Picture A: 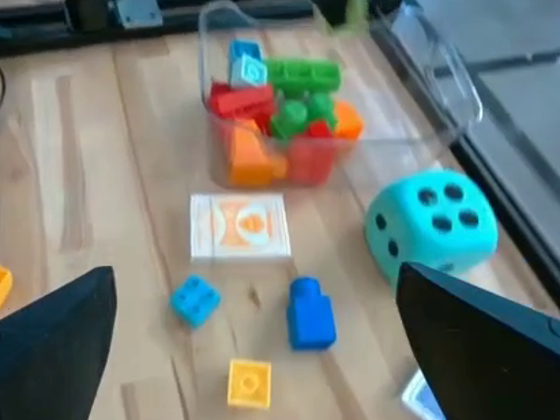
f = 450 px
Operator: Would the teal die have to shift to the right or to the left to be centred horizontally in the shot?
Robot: Left
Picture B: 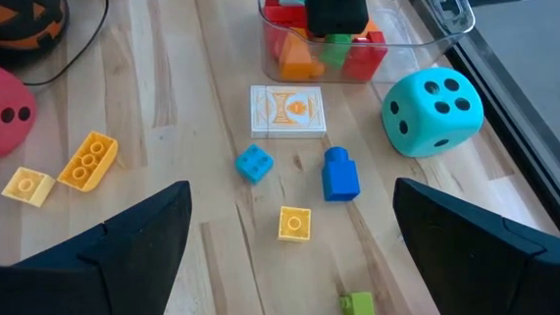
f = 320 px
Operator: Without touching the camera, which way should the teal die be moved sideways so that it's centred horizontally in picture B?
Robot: Left
